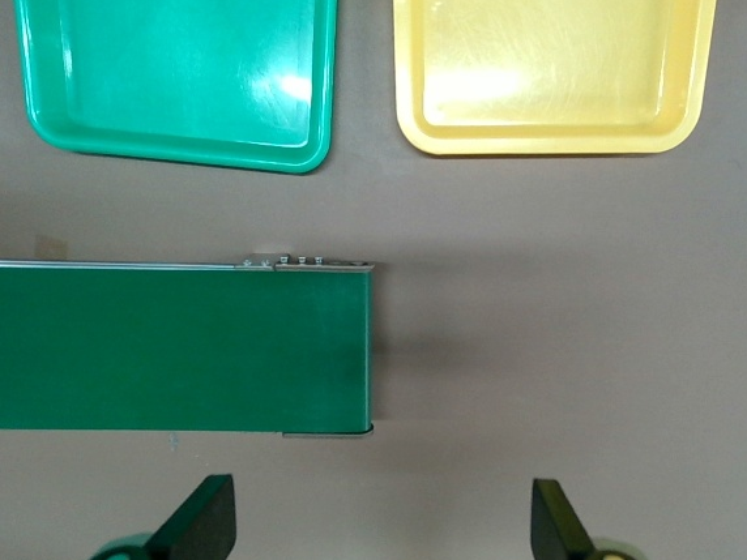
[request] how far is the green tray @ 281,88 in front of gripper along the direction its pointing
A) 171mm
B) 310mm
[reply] B) 310mm
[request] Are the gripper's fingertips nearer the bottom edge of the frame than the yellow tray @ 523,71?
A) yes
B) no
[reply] A) yes
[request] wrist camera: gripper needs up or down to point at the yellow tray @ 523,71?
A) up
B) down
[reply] A) up
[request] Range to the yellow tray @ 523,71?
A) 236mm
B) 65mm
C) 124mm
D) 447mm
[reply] D) 447mm
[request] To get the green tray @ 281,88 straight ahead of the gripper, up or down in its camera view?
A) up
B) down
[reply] A) up
